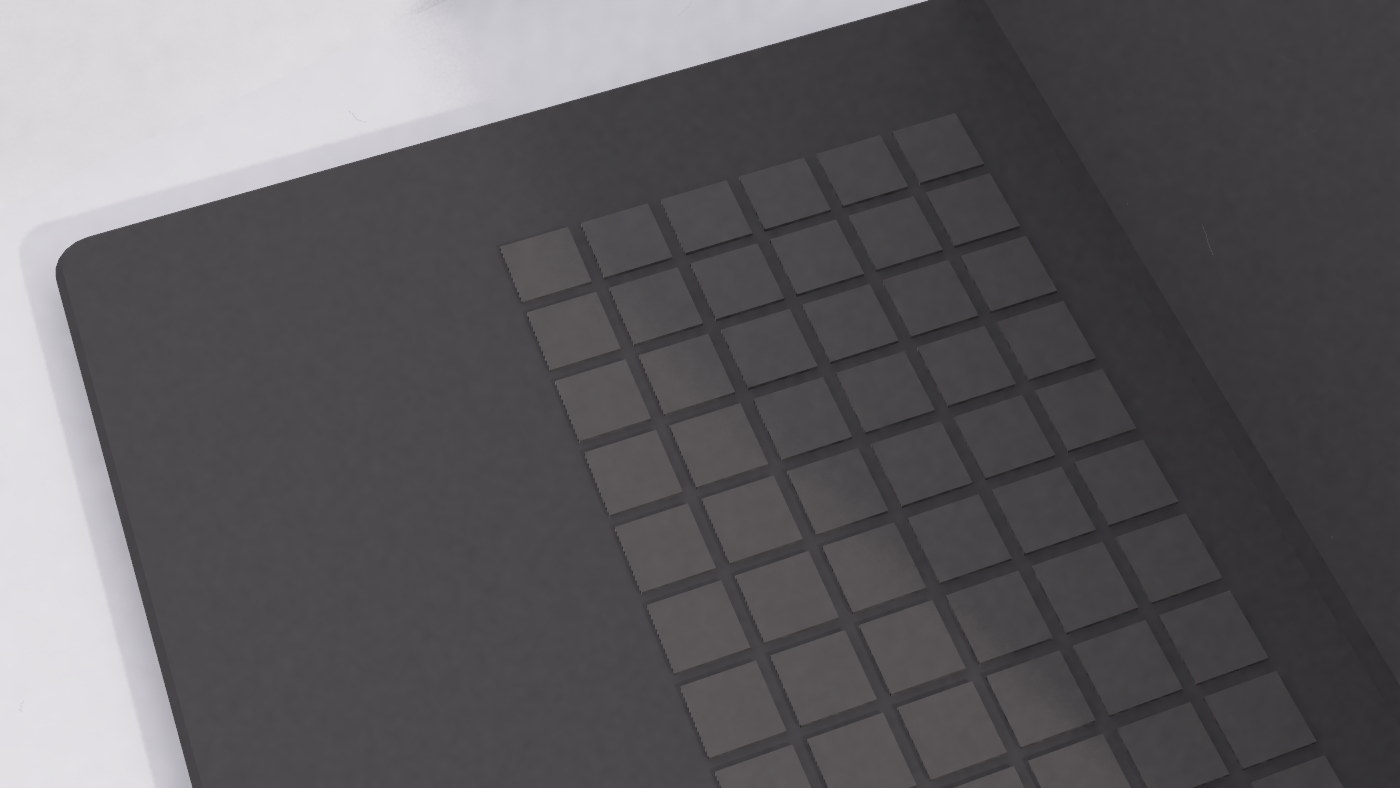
depth of the point at <210, 272>: 47cm.
the point at <1247, 241> camera range: 43cm.
estimated 3D distance, the point at <284, 607> to the point at <210, 272>: 9cm.
the point at <227, 249> distance to camera: 48cm.
the point at <148, 639> / the point at <227, 249> distance: 9cm.
camera-to-point at <148, 639> distance: 44cm.
the point at <7, 548> distance from the point at <1292, 365>: 27cm.
the point at <1292, 365> distance from viewpoint: 42cm.
